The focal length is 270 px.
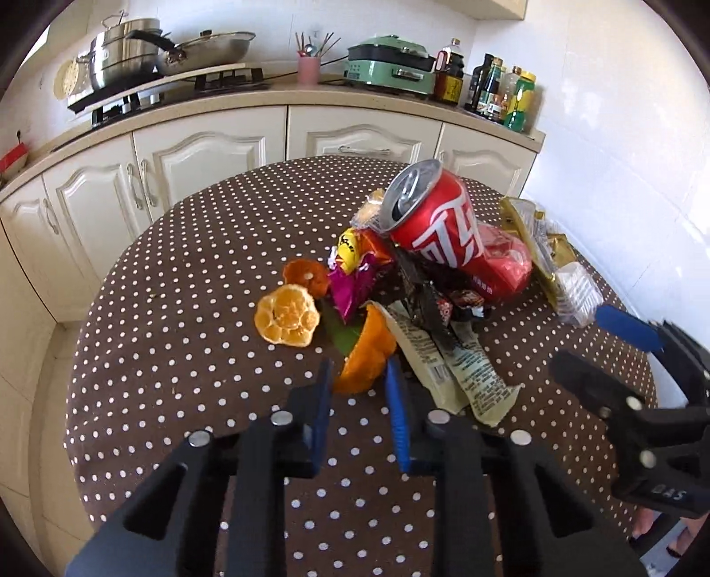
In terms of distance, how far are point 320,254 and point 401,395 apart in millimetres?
143

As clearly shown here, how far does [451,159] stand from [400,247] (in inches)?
27.93

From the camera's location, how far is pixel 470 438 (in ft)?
0.206

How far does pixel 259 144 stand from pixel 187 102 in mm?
223

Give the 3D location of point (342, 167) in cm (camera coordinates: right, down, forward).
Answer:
(-2.0, -17.7, 34.2)

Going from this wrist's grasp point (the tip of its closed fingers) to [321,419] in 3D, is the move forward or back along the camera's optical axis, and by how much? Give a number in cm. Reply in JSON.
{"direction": "back", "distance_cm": 5.1}

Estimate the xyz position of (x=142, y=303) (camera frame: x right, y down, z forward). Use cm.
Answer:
(-15.3, 0.5, 15.1)

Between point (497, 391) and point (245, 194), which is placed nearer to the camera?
point (497, 391)

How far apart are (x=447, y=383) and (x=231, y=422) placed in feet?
0.360

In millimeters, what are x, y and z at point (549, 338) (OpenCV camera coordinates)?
(154, 33, 178)

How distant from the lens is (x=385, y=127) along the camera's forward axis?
1.962 feet

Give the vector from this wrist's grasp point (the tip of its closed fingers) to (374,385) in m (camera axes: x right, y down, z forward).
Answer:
(0.010, 0.012, 0.009)

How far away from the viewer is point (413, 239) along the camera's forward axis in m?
0.142

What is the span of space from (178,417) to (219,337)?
0.177 feet

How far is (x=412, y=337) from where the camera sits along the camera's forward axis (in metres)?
0.140

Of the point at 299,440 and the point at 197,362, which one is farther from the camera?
the point at 197,362

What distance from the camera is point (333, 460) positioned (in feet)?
0.359

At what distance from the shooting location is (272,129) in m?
0.540

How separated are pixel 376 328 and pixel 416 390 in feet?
0.141

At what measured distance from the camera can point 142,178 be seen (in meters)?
0.505

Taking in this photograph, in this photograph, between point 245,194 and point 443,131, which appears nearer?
point 245,194

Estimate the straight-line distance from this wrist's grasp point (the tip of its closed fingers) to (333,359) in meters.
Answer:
0.021

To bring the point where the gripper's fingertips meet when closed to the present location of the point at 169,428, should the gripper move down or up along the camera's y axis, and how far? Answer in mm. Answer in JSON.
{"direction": "down", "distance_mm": 31}

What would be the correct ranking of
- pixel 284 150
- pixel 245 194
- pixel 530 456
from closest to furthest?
pixel 530 456 < pixel 245 194 < pixel 284 150

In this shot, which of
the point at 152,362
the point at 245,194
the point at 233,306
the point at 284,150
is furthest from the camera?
the point at 284,150

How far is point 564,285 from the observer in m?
0.167

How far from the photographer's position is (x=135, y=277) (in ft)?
0.543
